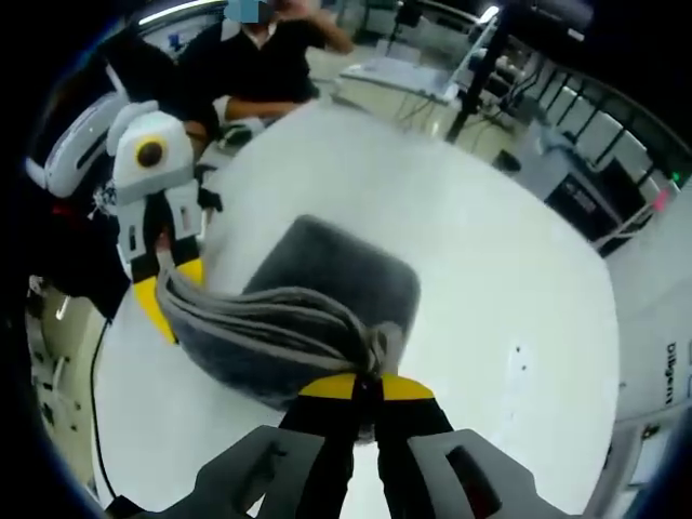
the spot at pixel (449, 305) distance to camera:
300 mm.
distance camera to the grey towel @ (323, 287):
258 mm.
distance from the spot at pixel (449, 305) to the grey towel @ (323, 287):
174 mm.
